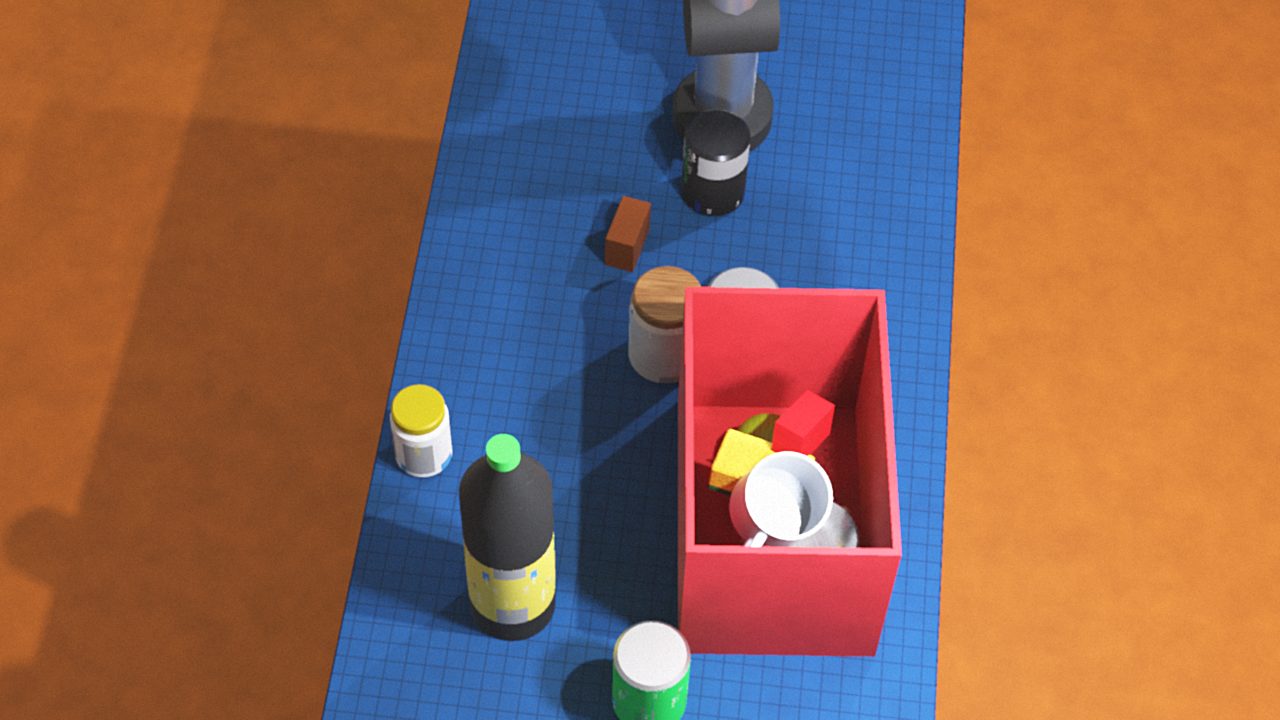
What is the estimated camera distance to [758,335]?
7.407 feet

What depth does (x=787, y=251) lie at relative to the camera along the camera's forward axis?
249.4 centimetres

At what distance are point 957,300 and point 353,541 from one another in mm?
1005

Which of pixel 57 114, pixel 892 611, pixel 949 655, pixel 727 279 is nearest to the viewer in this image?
pixel 892 611

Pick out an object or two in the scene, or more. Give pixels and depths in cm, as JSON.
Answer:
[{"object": "bottle", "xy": [508, 541], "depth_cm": 204.3}, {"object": "jar", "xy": [658, 322], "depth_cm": 229.6}]

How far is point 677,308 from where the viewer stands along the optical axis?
2.303 metres

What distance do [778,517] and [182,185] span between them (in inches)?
65.26

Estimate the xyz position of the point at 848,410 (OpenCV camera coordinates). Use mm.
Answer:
(226, 55, 2377)

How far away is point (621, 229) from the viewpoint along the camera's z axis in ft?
8.013

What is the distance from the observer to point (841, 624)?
216.0 cm

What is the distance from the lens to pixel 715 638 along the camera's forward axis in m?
2.189

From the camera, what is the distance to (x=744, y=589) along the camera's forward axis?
2098 mm

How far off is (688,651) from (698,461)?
0.958 ft

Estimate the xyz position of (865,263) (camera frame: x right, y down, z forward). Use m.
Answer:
(0.256, -0.110, 2.487)

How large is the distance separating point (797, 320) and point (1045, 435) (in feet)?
3.752

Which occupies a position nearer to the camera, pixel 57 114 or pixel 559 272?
pixel 559 272

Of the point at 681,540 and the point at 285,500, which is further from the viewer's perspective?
the point at 285,500

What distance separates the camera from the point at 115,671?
3.037 metres
